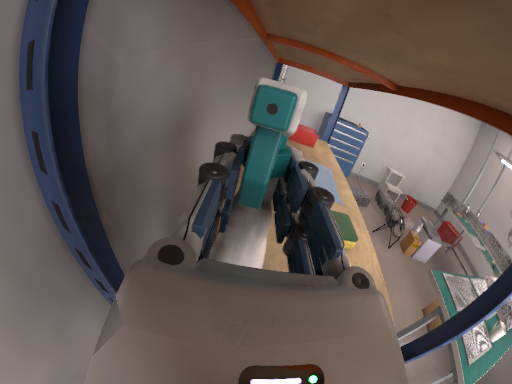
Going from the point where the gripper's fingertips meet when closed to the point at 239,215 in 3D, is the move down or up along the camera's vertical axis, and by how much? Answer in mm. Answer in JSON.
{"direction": "down", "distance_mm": 29}

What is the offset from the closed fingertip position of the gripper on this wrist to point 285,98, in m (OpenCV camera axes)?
(0.008, -0.024, -0.083)

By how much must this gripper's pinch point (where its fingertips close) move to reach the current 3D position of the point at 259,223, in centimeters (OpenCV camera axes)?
(0.0, 3.5, 0.3)

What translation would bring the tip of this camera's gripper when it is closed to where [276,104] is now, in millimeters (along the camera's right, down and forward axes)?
(4, -22, -82)

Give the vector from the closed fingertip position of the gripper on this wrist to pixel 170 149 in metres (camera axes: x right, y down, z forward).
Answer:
(-0.108, -0.042, 0.072)

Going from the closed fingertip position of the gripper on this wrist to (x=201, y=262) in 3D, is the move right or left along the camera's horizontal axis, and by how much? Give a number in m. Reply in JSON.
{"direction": "left", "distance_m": 0.019}

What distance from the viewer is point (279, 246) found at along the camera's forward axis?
36.9 centimetres

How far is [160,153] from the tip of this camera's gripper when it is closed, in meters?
0.13

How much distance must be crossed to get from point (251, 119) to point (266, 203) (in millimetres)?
87

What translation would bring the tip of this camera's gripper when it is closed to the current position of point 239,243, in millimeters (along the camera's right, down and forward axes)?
(-16, 51, 2)

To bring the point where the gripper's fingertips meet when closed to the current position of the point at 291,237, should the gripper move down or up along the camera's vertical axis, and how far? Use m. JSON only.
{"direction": "down", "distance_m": 0.038}

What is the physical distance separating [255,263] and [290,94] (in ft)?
0.46

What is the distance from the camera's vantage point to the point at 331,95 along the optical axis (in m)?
2.80

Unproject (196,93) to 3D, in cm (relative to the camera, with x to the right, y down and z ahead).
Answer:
(-8.0, -13.2, 23.1)

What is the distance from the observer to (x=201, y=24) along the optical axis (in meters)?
0.16

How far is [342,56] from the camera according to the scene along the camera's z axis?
438mm

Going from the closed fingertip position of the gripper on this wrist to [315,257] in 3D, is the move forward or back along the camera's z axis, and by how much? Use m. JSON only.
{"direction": "back", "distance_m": 0.066}

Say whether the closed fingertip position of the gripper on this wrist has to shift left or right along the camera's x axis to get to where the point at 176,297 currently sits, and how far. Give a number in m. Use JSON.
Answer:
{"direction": "left", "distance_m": 0.022}

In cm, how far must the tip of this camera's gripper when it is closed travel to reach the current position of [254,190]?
4.8
